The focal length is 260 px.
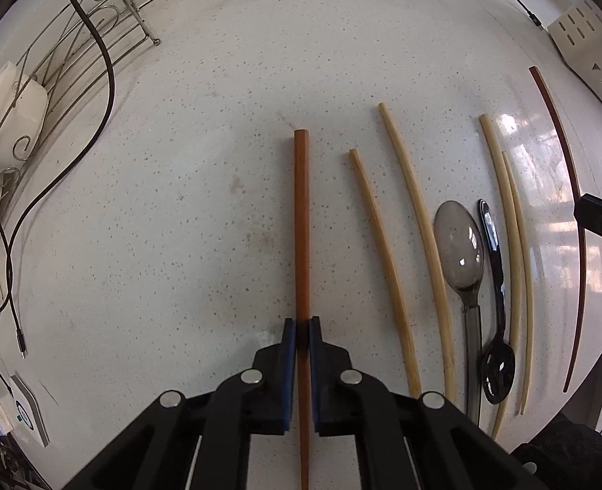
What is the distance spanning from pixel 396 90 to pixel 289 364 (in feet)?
0.47

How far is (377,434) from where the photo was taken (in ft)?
0.17

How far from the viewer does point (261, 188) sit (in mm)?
119

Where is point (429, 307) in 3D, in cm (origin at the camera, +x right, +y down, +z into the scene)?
(6.4, 3.0, 11.6)

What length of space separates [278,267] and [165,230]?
0.202 ft

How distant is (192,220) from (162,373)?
88 mm

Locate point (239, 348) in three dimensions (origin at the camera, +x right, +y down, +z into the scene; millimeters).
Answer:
(-30, 50, 119)

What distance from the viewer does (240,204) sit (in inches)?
4.70

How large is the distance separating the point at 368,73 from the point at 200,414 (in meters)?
0.17

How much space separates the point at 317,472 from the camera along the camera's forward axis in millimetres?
117

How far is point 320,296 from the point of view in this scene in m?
0.12

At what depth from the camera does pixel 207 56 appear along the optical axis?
121 mm

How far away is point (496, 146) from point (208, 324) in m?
0.19

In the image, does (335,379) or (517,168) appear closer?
(335,379)

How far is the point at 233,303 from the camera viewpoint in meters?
0.12

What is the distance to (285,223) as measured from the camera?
119mm

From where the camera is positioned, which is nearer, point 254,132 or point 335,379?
point 335,379

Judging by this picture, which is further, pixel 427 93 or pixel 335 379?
pixel 427 93

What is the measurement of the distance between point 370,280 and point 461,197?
67 mm

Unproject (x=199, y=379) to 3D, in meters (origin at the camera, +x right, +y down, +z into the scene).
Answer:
(-0.055, 0.071, 0.119)

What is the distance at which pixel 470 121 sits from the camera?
0.382ft
